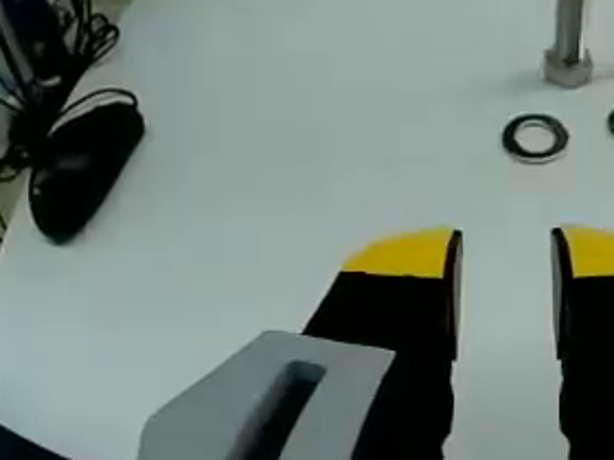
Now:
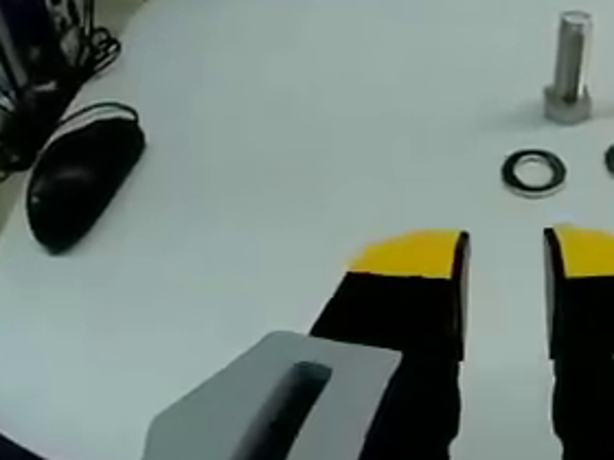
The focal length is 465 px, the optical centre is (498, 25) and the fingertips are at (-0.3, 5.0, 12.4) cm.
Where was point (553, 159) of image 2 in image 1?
[555, 124]
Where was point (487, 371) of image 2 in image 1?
[490, 350]
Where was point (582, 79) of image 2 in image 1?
[583, 42]
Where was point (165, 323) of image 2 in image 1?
[166, 312]
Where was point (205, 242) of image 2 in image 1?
[204, 227]
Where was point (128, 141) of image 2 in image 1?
[127, 126]
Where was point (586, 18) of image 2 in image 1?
out of view
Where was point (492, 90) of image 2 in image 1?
[490, 59]
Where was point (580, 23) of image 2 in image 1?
out of view
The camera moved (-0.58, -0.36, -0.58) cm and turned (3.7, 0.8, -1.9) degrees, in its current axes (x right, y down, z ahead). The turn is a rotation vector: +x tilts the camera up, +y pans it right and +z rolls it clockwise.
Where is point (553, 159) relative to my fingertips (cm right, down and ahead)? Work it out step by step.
In image 1: (555, 124)
Lens distortion: small
Without the rotation = (555, 124) rotated by (-3.7, -0.8, 1.9) degrees = (545, 157)
Disparity in x = 545 - 553 = -8 px, too small to triangulate
Depth by eye ≈ 26.1 cm
Right of the camera ≈ 3.2 cm
Down from the camera ≈ 7.8 cm
From the fingertips = (right, down, depth) - fingertips = (3.2, 7.8, 26.1) - (-0.3, 5.0, 12.4) = (3.5, 2.8, 13.7) cm
If I closed now, would that point be between the fingertips? no
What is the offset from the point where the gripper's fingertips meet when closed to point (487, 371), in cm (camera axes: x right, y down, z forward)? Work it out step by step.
In image 1: (490, 350)
Lens distortion: too large to triangulate
Depth by eye ≈ 14.9 cm
Right of the camera ≈ -0.4 cm
Down from the camera ≈ 13.9 cm
From the fingertips = (right, down, depth) - fingertips = (-0.4, 13.9, 14.9) - (-0.3, 5.0, 12.4) = (-0.1, 8.9, 2.5) cm
If I closed now, would that point be between the fingertips? no
